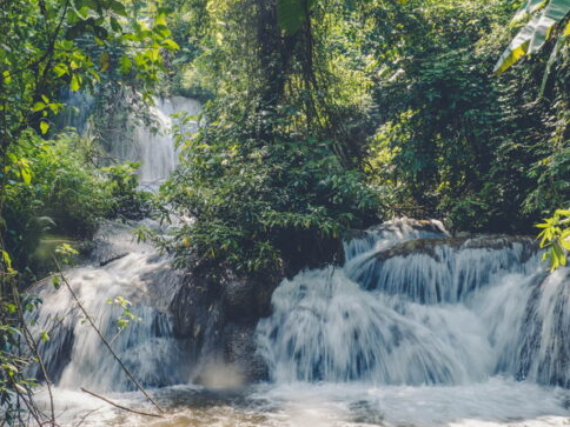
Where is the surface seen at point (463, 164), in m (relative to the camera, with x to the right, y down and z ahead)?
(3.71, -1.03, 9.39)

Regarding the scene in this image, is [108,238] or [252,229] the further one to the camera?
[108,238]

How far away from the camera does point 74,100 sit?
50.9 ft

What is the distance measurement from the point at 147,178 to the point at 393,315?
10.9 m

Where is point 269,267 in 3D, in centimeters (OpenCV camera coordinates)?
(-24, 83, 709)

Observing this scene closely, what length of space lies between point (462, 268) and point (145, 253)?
17.8 feet

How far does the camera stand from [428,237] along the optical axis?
9.02 metres

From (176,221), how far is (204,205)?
318 centimetres

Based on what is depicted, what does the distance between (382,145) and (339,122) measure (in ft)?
6.72

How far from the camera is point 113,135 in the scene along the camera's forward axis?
48.6ft

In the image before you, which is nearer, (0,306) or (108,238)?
(0,306)

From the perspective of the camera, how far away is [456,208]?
873 cm

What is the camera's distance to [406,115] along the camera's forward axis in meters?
9.81

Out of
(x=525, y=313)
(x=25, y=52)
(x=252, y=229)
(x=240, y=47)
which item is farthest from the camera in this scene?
(x=240, y=47)

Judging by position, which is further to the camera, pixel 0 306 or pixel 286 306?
pixel 286 306

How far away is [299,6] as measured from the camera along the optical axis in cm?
85

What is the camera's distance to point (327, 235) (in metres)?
7.83

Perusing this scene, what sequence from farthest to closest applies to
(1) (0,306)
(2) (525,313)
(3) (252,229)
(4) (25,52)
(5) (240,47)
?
(5) (240,47) > (3) (252,229) > (2) (525,313) > (4) (25,52) > (1) (0,306)

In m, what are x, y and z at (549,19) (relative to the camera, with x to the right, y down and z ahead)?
(0.75, -0.55, 1.27)

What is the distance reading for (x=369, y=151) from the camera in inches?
455

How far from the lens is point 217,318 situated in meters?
6.57

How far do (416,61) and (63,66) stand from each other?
7.96 m

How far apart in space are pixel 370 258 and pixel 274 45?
4.33 m
